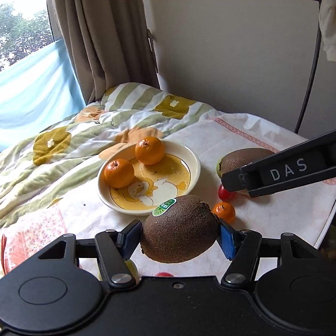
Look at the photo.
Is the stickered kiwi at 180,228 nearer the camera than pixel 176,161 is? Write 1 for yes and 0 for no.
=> 1
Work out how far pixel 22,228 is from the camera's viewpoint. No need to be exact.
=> 33 centimeters
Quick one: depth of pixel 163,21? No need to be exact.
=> 107 centimeters
